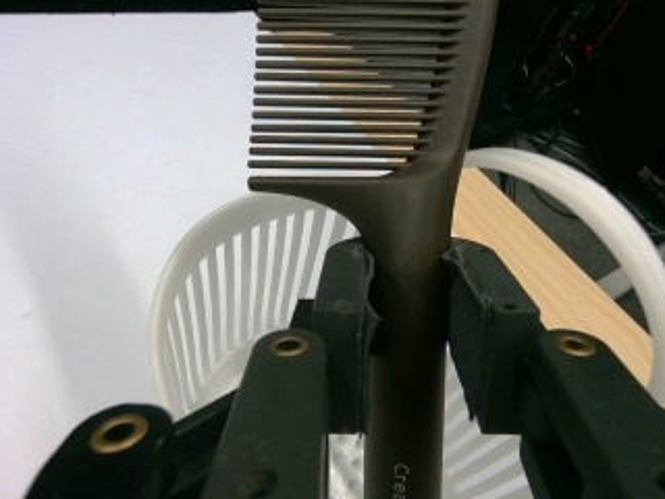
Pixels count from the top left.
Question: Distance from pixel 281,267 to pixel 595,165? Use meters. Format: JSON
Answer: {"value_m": 1.603}

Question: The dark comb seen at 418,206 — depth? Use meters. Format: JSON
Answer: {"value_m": 0.081}

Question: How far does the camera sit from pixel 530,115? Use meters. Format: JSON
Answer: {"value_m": 1.516}

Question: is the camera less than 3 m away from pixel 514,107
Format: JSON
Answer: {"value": true}

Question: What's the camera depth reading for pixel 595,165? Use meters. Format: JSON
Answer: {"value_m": 1.461}

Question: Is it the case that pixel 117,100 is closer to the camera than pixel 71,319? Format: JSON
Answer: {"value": false}

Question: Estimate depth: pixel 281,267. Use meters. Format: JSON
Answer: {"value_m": 0.176}

